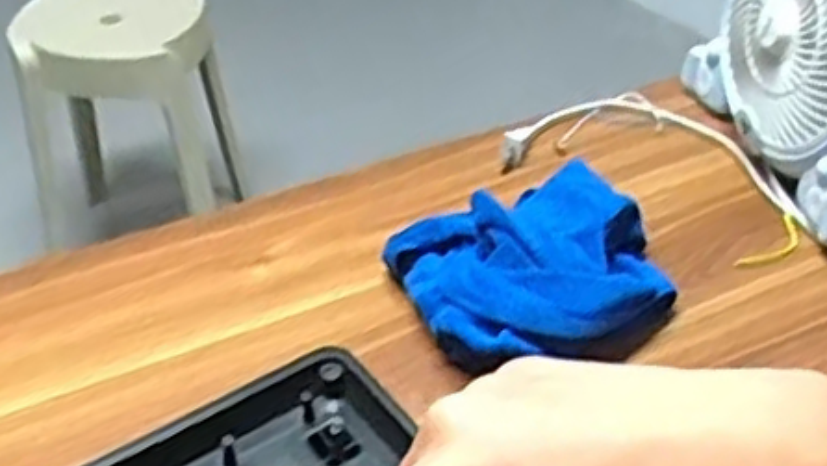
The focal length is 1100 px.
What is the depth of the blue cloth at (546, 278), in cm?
74.1
